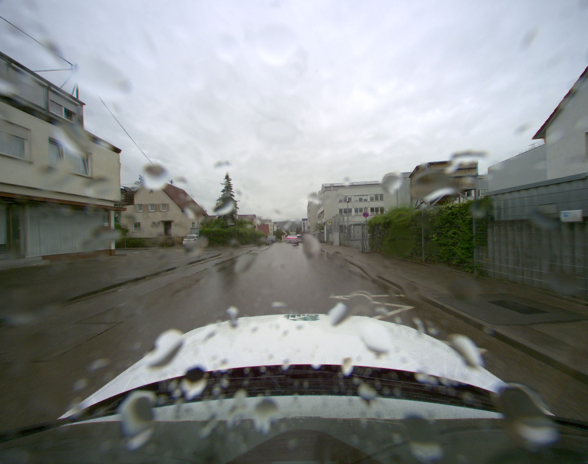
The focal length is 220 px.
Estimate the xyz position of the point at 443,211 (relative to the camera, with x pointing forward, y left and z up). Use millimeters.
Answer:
(7483, -4949, 631)

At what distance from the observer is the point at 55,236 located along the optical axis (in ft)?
35.7

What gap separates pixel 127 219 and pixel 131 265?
2729cm

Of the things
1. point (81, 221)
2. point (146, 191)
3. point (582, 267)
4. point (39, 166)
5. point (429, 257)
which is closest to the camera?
point (582, 267)

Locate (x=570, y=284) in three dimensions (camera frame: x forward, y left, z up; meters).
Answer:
(4.24, -5.25, -1.03)

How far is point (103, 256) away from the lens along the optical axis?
1324cm

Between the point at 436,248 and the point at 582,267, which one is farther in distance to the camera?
the point at 436,248

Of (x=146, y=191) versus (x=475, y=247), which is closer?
(x=475, y=247)

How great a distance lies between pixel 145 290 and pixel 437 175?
45.1ft

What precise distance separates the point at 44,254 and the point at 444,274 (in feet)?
54.6

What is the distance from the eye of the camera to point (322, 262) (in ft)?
38.3

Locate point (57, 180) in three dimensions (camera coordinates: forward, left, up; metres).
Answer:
(10.46, 11.43, 2.36)

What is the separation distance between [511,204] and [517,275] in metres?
1.76

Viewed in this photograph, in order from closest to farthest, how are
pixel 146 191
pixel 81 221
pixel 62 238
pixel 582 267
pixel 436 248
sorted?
1. pixel 582 267
2. pixel 436 248
3. pixel 62 238
4. pixel 81 221
5. pixel 146 191

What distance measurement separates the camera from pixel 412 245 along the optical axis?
966 centimetres

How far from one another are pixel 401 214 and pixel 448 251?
3661mm

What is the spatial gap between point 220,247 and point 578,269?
89.6ft

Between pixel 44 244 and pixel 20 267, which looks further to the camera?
pixel 44 244

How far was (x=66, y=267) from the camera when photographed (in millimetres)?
9232

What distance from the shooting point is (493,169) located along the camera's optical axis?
1141 inches

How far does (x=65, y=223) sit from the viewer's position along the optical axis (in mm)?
11346

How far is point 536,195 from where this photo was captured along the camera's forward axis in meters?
4.99

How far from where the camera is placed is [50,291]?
19.8 feet
